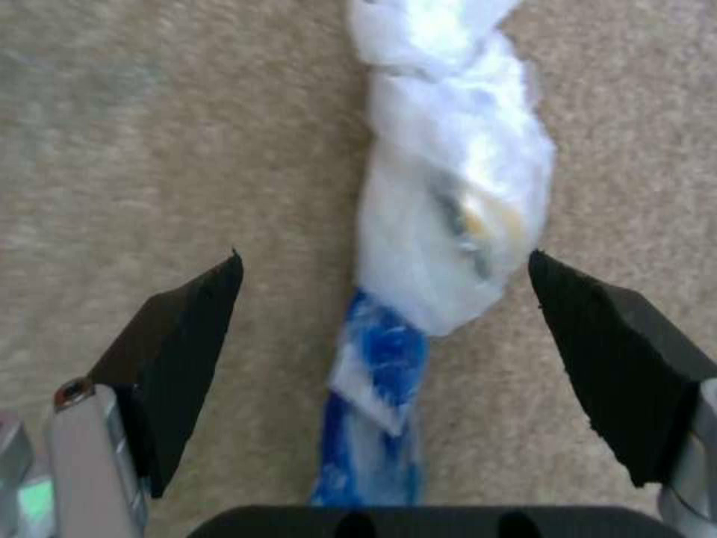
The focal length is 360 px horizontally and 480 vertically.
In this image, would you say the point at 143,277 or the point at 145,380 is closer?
the point at 145,380

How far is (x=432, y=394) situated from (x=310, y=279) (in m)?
0.062

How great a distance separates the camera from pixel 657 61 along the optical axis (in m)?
0.165

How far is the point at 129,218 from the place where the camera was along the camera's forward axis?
0.153 metres

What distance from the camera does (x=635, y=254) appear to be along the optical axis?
0.157m

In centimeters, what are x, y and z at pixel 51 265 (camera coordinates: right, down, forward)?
(-12.8, 0.0, 15.1)

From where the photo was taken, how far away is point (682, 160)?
0.162 meters

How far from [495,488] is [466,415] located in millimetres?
25

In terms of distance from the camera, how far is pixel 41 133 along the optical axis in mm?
154

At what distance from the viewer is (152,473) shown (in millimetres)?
76

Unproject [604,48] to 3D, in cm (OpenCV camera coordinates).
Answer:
(11.2, -7.4, 16.4)

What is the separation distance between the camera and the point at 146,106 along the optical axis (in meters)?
0.157

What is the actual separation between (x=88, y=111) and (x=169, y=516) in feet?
0.434

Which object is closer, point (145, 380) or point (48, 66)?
point (145, 380)

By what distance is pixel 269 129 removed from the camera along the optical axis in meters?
0.158

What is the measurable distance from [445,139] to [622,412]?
2.91 inches

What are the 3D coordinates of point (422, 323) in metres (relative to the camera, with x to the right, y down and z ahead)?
(0.024, 0.016, 0.134)

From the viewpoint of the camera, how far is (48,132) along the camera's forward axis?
154mm

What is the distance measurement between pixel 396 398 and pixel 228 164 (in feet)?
0.331

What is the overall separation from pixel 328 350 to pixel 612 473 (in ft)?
0.415

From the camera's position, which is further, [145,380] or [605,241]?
[605,241]
